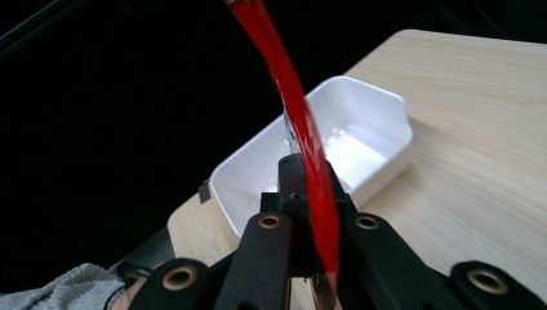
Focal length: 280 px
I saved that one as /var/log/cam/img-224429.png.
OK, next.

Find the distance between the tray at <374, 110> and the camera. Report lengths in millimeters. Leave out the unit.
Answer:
373
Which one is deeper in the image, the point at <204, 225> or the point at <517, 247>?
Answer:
point at <204, 225>
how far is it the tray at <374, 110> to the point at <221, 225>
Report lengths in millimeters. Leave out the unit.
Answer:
285
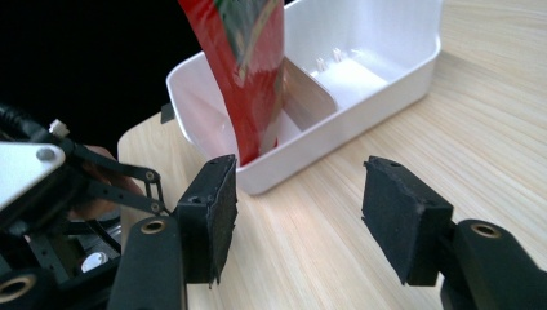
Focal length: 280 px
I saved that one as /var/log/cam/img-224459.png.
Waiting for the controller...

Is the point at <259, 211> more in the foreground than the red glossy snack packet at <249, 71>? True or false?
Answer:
false
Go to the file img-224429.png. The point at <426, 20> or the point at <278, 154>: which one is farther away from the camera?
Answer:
point at <426, 20>
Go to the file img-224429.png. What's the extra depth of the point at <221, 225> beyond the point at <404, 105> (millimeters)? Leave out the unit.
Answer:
130
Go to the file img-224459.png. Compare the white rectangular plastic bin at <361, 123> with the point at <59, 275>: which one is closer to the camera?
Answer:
point at <59, 275>
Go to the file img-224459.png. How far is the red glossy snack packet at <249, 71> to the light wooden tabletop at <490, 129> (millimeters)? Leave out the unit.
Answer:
205
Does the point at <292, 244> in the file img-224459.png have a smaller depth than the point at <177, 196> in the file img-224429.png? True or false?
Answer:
true
